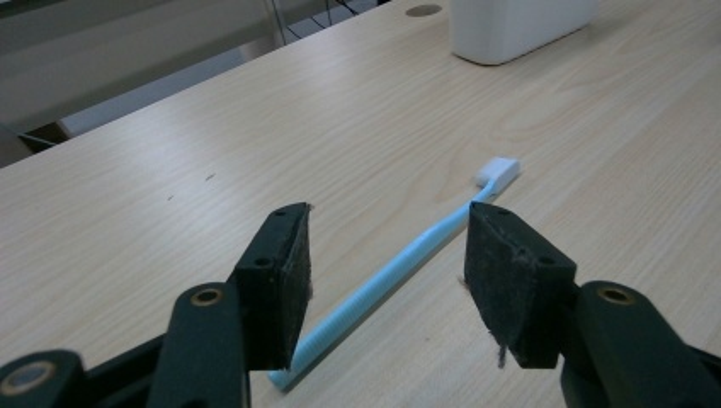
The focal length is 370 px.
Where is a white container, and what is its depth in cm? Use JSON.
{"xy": [502, 29], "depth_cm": 32.2}
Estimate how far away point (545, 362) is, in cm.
7.7
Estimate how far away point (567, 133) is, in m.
0.266
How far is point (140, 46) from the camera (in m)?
0.984
